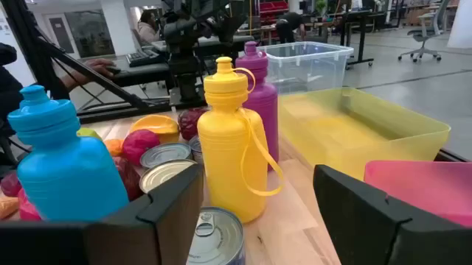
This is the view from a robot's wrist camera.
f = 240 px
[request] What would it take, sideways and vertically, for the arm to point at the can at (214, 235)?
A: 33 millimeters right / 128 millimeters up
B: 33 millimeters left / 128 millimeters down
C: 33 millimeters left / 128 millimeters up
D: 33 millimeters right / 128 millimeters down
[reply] B
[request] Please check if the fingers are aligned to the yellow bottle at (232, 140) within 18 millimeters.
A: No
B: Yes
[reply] A
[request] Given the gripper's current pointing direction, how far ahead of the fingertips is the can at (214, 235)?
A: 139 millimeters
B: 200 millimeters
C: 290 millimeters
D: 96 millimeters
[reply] D
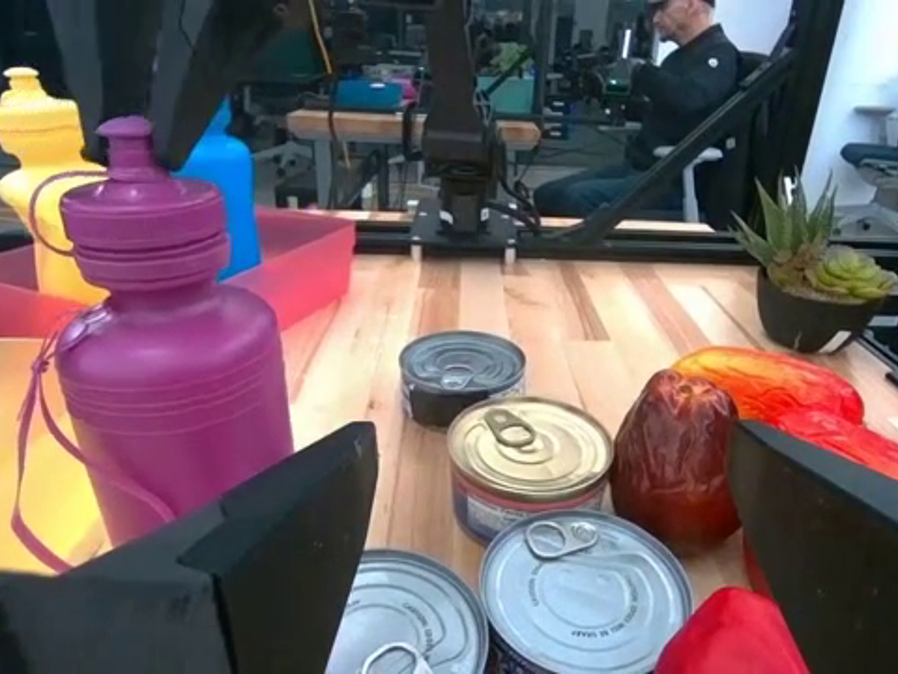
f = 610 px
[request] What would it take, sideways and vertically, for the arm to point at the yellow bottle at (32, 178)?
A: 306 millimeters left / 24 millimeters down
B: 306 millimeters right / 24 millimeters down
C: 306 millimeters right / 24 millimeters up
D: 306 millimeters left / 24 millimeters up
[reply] D
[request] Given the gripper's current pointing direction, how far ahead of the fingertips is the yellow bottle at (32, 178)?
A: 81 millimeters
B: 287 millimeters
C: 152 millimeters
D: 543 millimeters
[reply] B
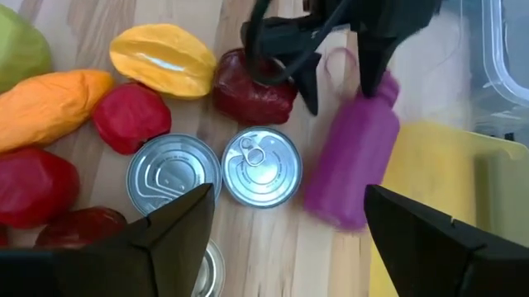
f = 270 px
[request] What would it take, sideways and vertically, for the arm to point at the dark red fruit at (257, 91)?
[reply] 18 millimeters left / 16 millimeters up
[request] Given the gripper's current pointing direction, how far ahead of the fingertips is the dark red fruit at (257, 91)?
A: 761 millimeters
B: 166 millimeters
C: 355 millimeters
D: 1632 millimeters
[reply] B
